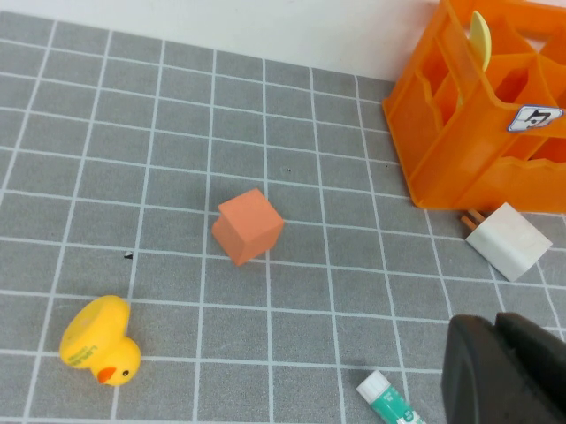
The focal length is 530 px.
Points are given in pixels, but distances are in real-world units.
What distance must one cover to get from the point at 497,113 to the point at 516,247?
0.125 metres

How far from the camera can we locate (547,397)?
0.263 ft

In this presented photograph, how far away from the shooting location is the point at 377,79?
0.574 metres

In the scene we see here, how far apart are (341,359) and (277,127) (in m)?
0.224

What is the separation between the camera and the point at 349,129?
520 mm

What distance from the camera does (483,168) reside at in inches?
16.93

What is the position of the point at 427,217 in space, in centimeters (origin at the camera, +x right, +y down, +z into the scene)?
(13.2, -0.1, 47.7)

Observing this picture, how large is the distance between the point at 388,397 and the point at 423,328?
0.256ft

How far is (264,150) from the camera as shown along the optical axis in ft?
1.570

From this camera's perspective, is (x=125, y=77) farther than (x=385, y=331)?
Yes

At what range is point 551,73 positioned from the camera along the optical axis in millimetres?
434

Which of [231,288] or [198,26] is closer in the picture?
[231,288]

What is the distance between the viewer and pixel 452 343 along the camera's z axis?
0.108 m

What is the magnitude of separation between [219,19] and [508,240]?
0.330 meters

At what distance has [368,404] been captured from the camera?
0.367 m

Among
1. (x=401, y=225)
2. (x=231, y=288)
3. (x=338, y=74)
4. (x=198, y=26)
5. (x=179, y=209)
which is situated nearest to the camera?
(x=231, y=288)

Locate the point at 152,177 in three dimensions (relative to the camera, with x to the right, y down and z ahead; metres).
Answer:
(-0.103, -0.033, 0.433)

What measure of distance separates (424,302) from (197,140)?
0.769 feet

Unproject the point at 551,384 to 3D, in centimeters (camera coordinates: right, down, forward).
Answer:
(4.4, 2.7, 8.8)

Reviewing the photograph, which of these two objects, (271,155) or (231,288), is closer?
(231,288)

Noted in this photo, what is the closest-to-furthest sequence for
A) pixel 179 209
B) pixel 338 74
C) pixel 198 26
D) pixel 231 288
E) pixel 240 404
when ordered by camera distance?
pixel 240 404, pixel 231 288, pixel 179 209, pixel 198 26, pixel 338 74

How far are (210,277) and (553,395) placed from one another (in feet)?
1.056

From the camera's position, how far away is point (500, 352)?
0.303 ft
